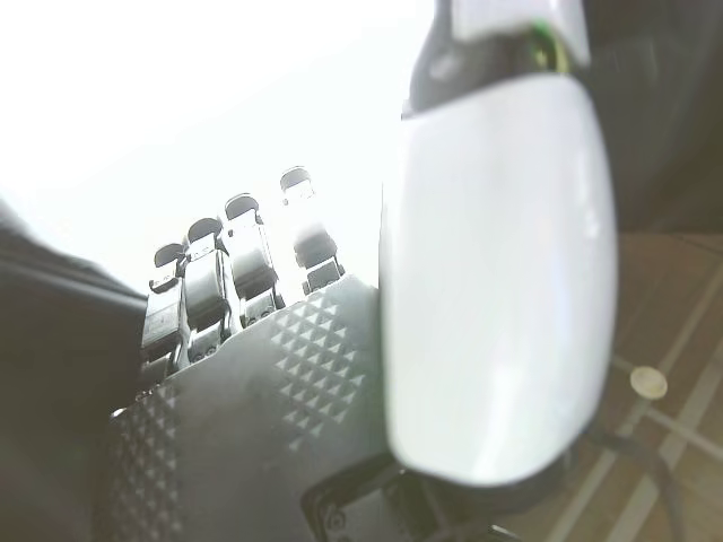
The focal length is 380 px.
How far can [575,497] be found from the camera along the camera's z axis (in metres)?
1.646

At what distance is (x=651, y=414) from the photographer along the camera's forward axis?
5.935 feet

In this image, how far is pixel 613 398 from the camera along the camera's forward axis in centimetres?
184.7

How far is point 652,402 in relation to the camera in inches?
71.98

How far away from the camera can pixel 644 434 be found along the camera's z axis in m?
1.779

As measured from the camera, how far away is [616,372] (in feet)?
6.188
